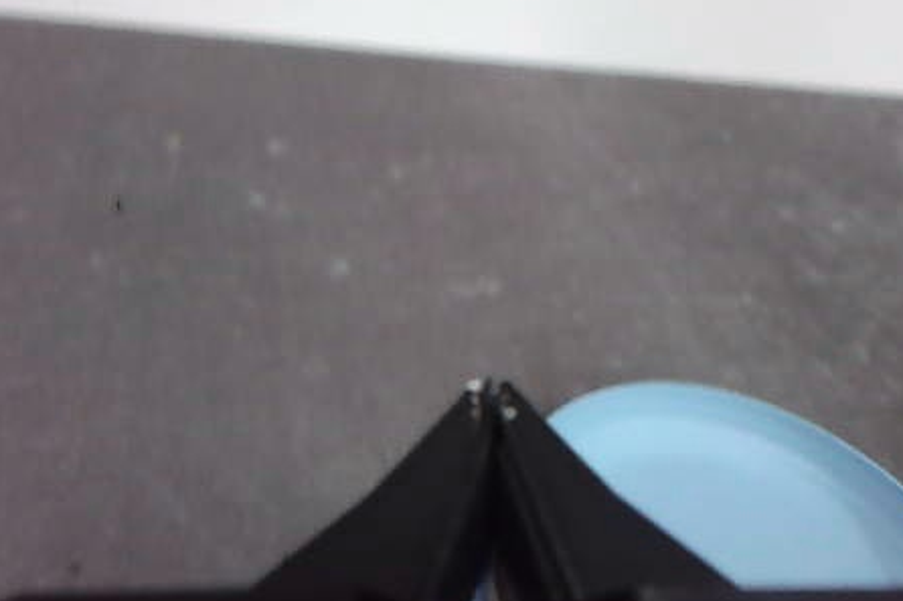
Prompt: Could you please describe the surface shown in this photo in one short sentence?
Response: It is a dull, dark grayish-brown surface with a white area beyond its far edge.

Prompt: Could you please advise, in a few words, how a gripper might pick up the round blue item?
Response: Grip it gently by the rim.

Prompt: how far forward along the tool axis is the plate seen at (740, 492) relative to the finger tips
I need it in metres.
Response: 0.233 m

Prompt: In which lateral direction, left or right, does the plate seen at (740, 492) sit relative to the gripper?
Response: right

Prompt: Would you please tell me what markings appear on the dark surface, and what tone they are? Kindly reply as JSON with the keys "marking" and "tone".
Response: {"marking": "scattered small spots and smudges", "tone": "mostly pale"}

